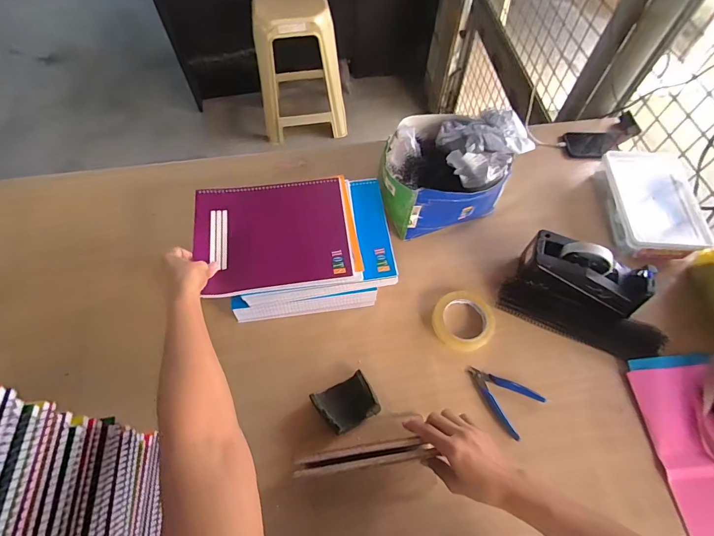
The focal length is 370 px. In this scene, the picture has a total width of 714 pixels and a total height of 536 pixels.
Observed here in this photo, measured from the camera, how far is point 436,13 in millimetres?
2196

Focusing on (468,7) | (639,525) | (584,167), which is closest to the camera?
(639,525)

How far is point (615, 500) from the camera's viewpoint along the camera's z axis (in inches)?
22.40

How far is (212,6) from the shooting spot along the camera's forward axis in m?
2.193

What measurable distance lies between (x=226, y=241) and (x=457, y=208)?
1.393 feet

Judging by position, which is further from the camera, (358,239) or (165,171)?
(165,171)

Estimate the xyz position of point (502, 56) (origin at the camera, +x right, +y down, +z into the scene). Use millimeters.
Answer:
(593, -863, 1527)

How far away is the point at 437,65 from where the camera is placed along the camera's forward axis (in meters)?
2.218

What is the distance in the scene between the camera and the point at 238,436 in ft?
1.134

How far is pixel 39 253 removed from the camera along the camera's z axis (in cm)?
65.2

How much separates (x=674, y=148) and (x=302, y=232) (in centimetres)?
90.9

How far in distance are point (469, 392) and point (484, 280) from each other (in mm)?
232

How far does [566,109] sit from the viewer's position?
1087 mm

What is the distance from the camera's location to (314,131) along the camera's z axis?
224.9 centimetres

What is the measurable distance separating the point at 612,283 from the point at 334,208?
51.1cm

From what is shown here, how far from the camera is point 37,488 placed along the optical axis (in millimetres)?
295

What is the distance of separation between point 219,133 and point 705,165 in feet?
7.767

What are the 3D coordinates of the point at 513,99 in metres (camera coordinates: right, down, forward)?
(0.619, -0.666, 1.478)

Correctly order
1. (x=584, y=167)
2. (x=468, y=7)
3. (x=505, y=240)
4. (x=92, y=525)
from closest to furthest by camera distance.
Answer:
(x=92, y=525) < (x=505, y=240) < (x=584, y=167) < (x=468, y=7)

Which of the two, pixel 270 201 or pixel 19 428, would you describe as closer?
pixel 19 428

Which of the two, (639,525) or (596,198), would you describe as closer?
(639,525)

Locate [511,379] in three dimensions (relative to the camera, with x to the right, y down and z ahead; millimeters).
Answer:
(267, 193, 645)

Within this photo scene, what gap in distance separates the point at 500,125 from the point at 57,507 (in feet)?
2.529
